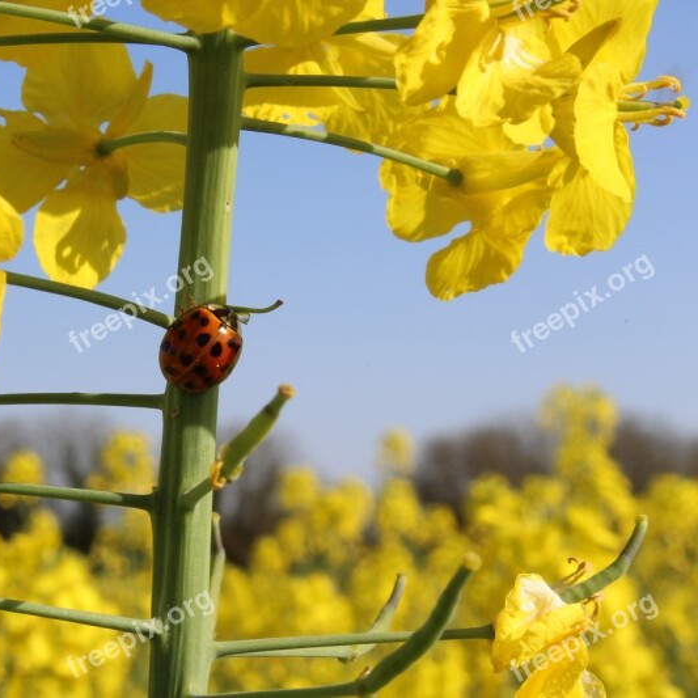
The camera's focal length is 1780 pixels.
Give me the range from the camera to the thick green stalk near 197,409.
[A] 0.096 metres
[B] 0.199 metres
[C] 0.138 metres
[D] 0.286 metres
C
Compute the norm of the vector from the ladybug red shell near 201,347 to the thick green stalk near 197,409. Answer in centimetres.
0.7 centimetres
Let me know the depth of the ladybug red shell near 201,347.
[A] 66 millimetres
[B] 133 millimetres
B
